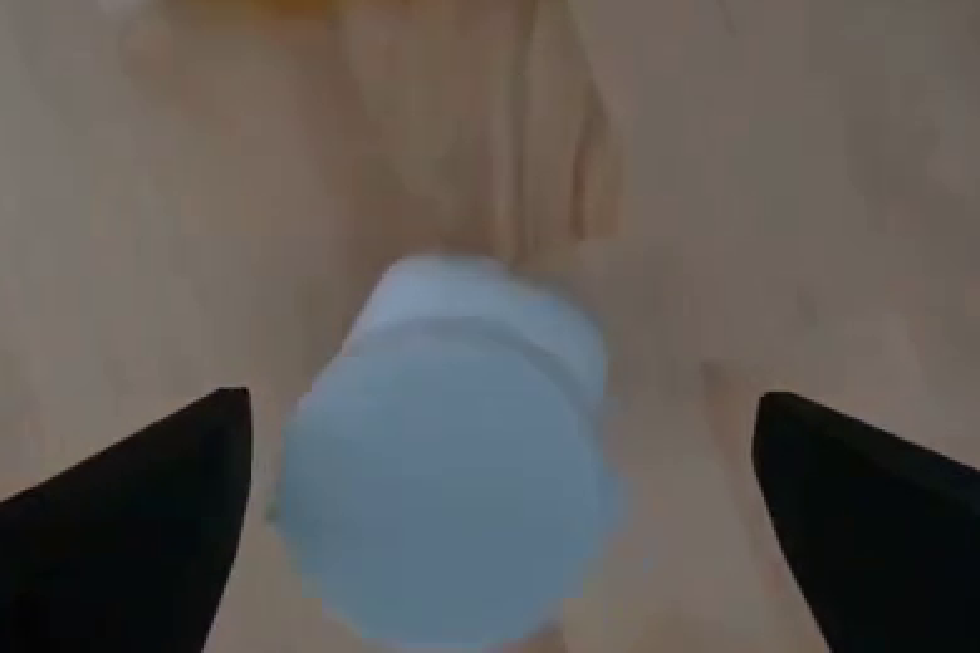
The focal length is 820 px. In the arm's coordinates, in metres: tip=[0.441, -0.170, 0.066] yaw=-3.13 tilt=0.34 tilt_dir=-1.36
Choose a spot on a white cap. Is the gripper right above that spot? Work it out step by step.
White cap: at (448, 463)
Spot straight below the gripper: (522, 437)
Offset right in the image ≈ -0.009 m
Offset up in the image ≈ 0.001 m
Image right, in the arm's axes = (cos(yaw), sin(yaw)) = (cos(-3.13), sin(-3.13)) = (-1.000, -0.012)
Image up, in the arm's axes = (-sin(yaw), cos(yaw)) = (0.012, -1.000)
Move = offset right × image right + offset up × image up = -0.009 × (-1.000, -0.012) + 0.001 × (0.012, -1.000) = (0.009, -0.001) m
Goal = tip + move = (0.441, -0.170) + (0.009, -0.001) = (0.450, -0.171) m
Distance to move = √(0.009² + (-0.001)²) = 0.009 m
Lined up (within 0.02 m)? 0.009 < 0.02, so yes
